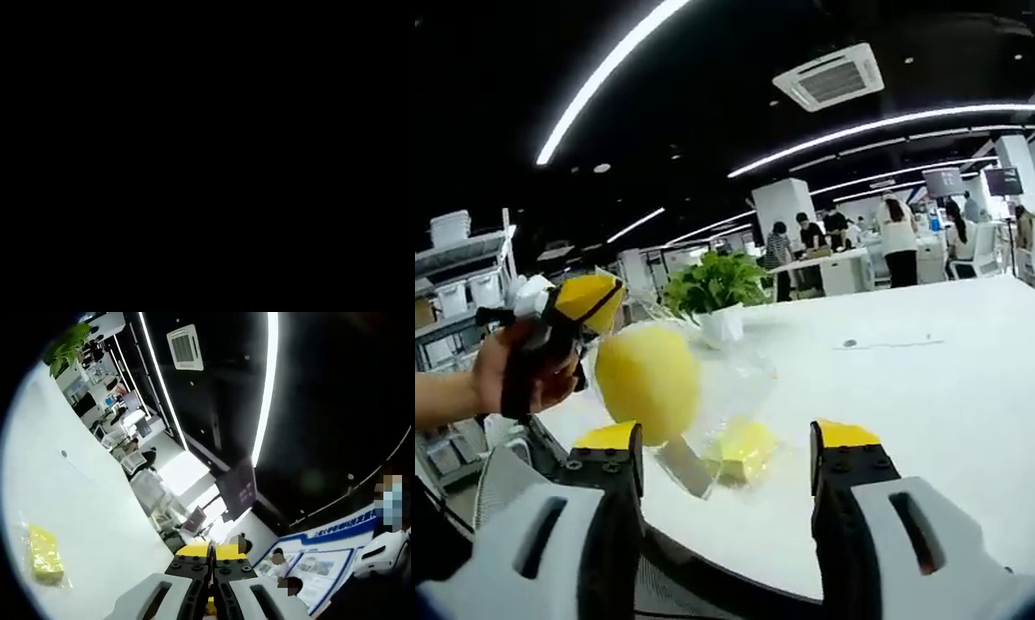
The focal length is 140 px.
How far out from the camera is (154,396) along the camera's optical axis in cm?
442.2

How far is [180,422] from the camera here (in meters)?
4.48

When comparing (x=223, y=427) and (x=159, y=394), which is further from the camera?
(x=159, y=394)

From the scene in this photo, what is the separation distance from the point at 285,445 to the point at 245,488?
5.101ft

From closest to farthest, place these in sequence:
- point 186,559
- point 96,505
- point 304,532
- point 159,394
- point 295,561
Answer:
point 186,559, point 96,505, point 295,561, point 304,532, point 159,394

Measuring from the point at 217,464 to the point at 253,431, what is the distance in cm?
236.8

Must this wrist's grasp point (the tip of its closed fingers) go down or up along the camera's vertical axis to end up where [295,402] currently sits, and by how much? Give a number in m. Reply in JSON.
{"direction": "up", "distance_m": 1.105}

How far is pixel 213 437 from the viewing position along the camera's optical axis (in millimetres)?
3776

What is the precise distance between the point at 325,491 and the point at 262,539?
2.99 metres

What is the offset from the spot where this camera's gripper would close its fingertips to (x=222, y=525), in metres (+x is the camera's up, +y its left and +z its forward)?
(-1.494, -0.319, 4.288)

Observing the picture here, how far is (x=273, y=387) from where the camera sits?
1.22 m

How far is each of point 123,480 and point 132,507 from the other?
314mm

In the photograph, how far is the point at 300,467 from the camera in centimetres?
210.0

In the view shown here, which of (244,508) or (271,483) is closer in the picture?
(244,508)

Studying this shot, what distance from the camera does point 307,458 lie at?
185.0cm

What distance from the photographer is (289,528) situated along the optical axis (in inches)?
141.19

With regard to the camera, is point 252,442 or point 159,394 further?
point 159,394

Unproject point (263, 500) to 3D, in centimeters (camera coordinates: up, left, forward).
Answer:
(-60.1, -152.5, 384.0)

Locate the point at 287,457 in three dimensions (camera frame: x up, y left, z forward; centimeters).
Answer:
(42.2, -139.1, 221.0)

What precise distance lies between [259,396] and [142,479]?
6.720ft

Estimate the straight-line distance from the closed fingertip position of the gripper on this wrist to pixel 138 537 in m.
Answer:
0.57

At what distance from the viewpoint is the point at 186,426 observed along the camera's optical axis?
4.43 metres

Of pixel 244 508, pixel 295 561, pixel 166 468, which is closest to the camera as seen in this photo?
pixel 244 508

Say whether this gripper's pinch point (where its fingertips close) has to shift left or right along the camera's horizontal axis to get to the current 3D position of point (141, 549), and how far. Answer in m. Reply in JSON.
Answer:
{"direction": "left", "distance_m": 0.302}

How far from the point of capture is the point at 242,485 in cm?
106.1

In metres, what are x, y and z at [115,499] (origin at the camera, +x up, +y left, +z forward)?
(-0.101, 0.504, 0.569)

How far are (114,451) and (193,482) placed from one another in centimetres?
320.5
